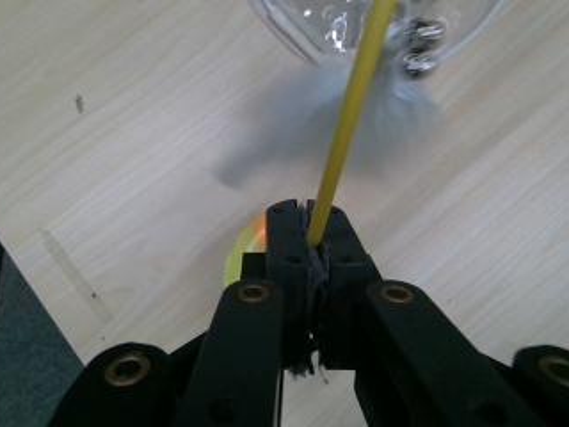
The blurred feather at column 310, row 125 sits 0.30 metres from the camera.
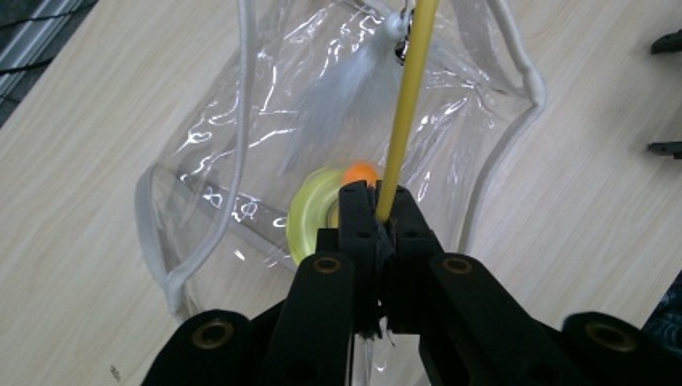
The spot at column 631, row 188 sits 0.34 metres from the camera.
